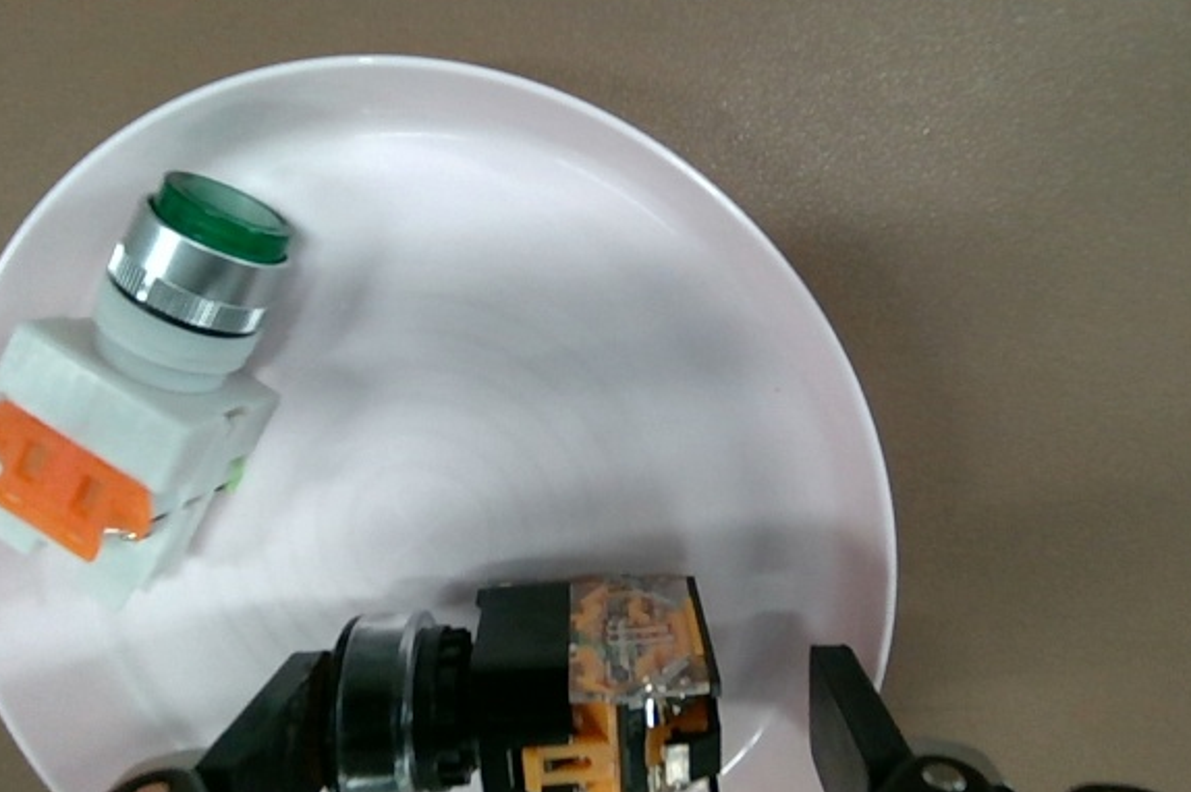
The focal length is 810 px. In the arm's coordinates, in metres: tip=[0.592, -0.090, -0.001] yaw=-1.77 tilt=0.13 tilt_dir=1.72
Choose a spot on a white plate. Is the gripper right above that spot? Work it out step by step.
White plate: at (548, 365)
Where the gripper would land: (572, 662)
Gap right in the image: about -0.003 m
Gap up in the image: about 0.062 m
Image right, in the arm's axes = (cos(yaw), sin(yaw)) = (cos(-1.77), sin(-1.77)) = (-0.198, -0.980)
Image up, in the arm's axes = (-sin(yaw), cos(yaw)) = (0.980, -0.198)
Move = gap right * image right + gap up * image up = -0.003 * (-0.198, -0.980) + 0.062 * (0.980, -0.198) = (0.061, -0.009) m
New position = tip + move = (0.592, -0.090) + (0.061, -0.009) = (0.653, -0.099) m
Length of the move = sqrt(0.061^2 + (-0.009)^2) = 0.062 m
Lined up (within 0.02 m)? 0.062 >= 0.02, so no
